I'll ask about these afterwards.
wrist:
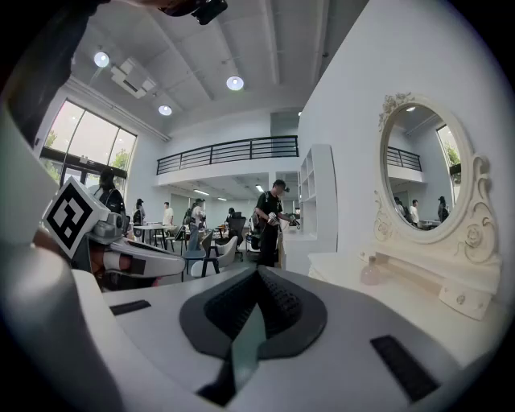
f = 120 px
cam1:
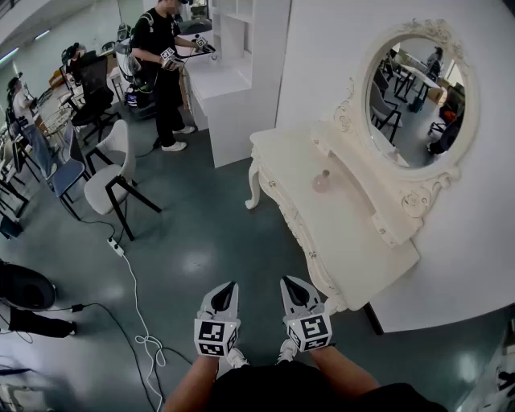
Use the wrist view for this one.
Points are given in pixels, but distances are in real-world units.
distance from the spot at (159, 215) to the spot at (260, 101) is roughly 21 ft
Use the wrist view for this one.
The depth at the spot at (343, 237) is 3 ft.
